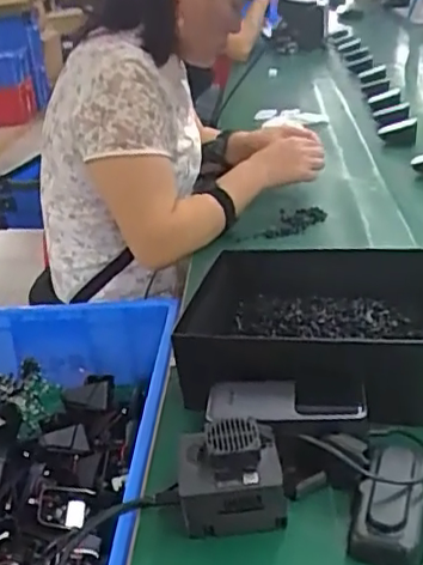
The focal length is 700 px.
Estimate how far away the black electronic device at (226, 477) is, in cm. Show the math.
Edge pixels: (230, 418), (230, 535)
Physical span ≈ 9.0 cm
Apparent span = 535 − 418 = 117 px
Distance = focal length × physical span / apparent span = 700 × 9.0 / 117 = 53.8 cm
